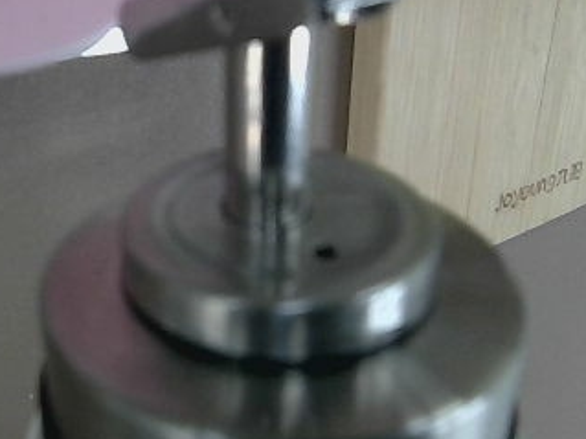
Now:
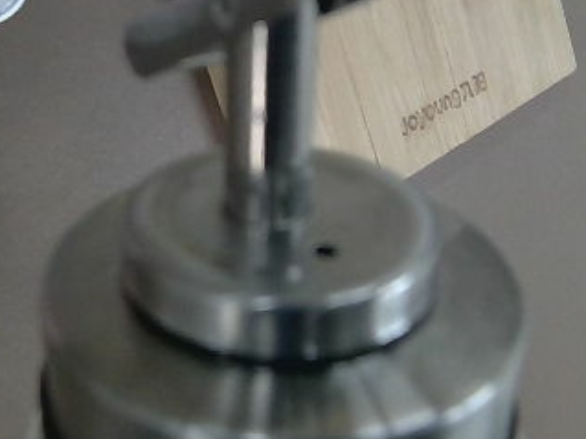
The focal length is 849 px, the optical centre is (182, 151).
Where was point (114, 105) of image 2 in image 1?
hidden
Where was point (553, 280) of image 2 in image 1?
[551, 352]
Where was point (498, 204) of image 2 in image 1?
[536, 278]
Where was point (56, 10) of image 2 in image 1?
hidden
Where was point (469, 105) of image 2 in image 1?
[558, 191]
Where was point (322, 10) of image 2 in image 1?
moved
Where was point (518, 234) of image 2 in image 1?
[541, 307]
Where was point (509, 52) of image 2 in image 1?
out of view
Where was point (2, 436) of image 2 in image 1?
hidden
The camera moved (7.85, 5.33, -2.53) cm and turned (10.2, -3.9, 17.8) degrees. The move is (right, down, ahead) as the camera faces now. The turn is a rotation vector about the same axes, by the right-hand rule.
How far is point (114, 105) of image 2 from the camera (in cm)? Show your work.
Match in image 1: hidden, so can't triangulate
Depth by eye ≈ 33.2 cm
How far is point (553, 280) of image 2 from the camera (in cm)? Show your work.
Match in image 1: (551, 352)
Lens distortion: small
Corrected for the turn = (551, 352) rotated by (-10.2, 3.9, -17.8) degrees = (714, 382)
Shift in x = 714 - 553 = 161 px
Pixels from centre = 714 - 182 = 532 px
Depth = (focal length · move right - pixels from centre · move ahead) / shift = (849 · 7.85 - 532 · (-2.53)) / 161 = (6664.65 - (-1345.96)) / 161 = 8010.61 / 161 = 49.8 cm
